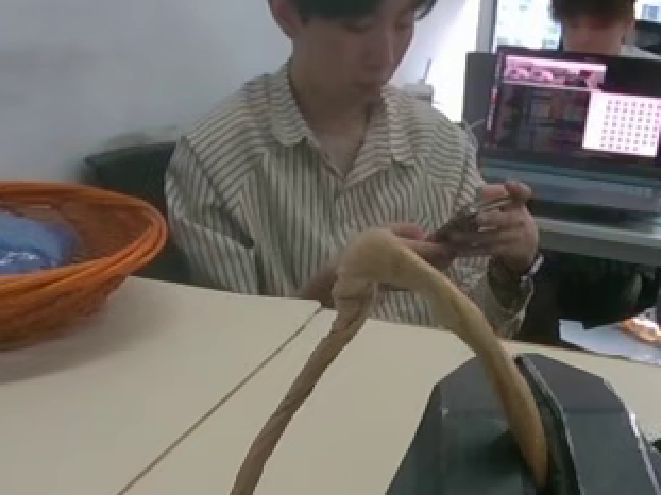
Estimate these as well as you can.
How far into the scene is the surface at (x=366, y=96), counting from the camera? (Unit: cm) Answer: 99.9 centimetres
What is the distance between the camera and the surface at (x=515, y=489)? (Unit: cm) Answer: 6.6 centimetres
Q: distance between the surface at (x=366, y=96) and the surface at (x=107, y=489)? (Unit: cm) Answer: 63.0 centimetres
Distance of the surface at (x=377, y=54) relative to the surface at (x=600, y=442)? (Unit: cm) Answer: 92.1 centimetres
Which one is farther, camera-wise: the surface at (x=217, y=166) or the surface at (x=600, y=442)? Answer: the surface at (x=217, y=166)
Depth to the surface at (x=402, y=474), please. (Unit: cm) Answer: 7.5 centimetres
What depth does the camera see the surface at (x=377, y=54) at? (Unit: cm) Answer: 96.0 centimetres
